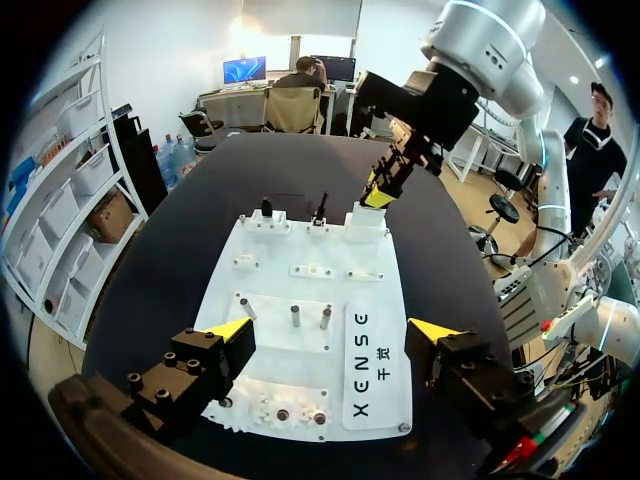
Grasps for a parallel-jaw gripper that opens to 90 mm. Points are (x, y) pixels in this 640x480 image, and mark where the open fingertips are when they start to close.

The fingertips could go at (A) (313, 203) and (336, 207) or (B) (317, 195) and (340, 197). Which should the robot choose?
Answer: A

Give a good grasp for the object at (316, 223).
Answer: [[310, 215], [334, 218]]

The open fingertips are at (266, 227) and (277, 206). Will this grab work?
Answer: Yes

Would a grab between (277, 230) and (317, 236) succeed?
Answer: No

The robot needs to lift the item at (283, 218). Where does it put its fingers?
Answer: [[249, 213], [287, 217]]

